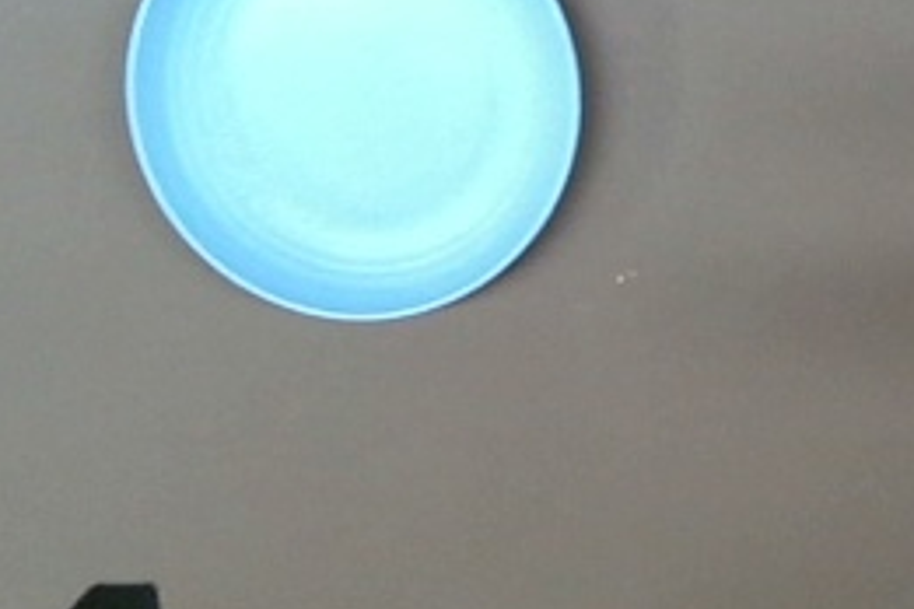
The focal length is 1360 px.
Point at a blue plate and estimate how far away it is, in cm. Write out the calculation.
Location: (351, 92)
Opposite edges: (127, 92), (579, 92)
Span in the image = 579 - 127 = 452 px
Physical span: about 19.8 cm
Depth = focal length * physical span / span in the image = 1360 * 19.8 / 452 = 59.6 cm
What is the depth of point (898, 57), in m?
0.601
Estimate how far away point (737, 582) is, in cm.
64.4
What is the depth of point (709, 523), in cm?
64.0
